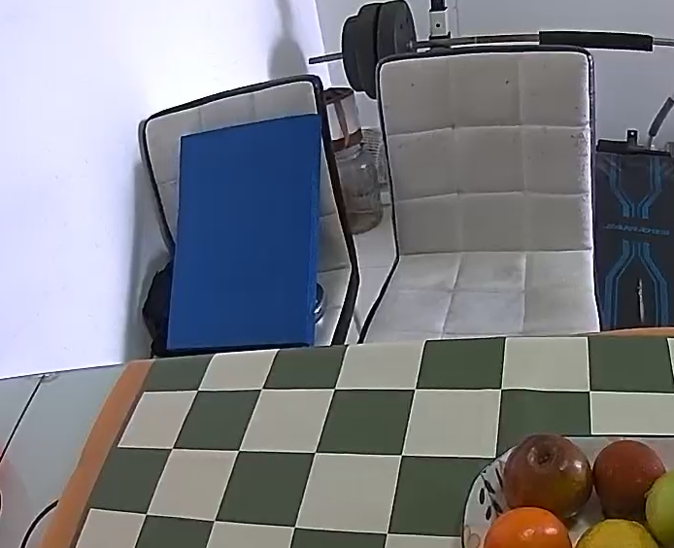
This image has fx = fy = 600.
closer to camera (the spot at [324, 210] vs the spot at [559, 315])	the spot at [559, 315]
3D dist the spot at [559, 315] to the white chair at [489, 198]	28.0 centimetres
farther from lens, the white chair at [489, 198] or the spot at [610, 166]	the spot at [610, 166]
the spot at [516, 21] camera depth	190.2 centimetres
